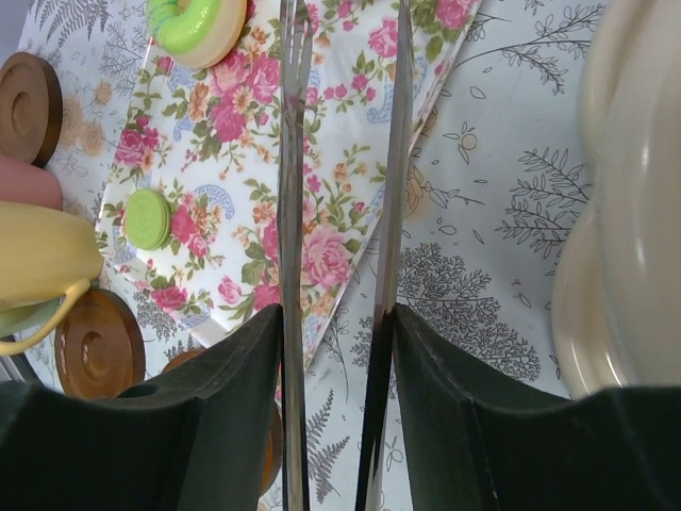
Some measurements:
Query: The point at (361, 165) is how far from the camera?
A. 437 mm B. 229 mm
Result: B
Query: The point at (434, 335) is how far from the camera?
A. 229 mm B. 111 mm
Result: B
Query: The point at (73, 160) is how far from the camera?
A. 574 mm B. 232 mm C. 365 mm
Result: C
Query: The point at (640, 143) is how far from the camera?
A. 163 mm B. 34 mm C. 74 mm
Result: A
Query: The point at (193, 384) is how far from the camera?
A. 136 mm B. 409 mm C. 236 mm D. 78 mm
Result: D
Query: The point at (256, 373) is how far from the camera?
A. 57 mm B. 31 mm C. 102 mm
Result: C
